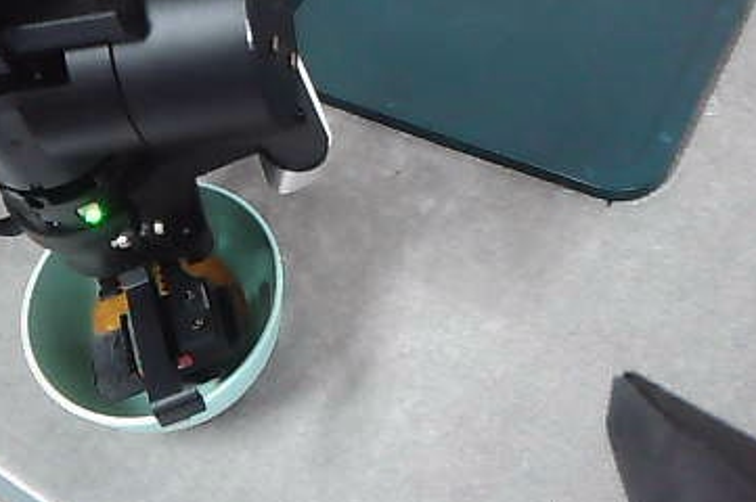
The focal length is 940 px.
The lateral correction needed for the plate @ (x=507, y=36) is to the right.
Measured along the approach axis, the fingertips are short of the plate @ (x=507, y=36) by 40.9 centimeters.
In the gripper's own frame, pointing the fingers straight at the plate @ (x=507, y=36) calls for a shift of 13.5 centimeters to the right and 4.3 centimeters down.
